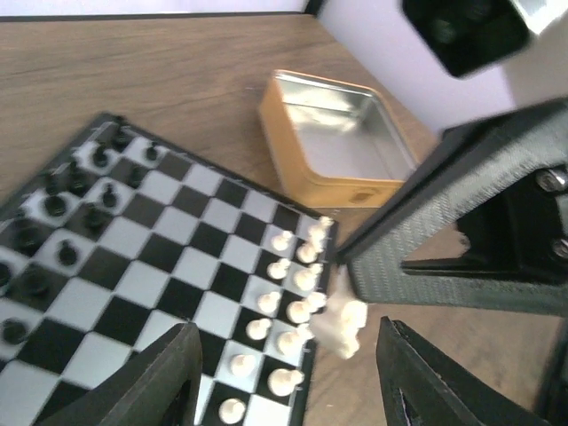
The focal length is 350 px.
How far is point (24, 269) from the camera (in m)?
0.25
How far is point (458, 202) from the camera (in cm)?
10.0
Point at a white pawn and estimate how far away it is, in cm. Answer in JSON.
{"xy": [232, 410], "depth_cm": 24.7}
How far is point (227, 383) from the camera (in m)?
0.26
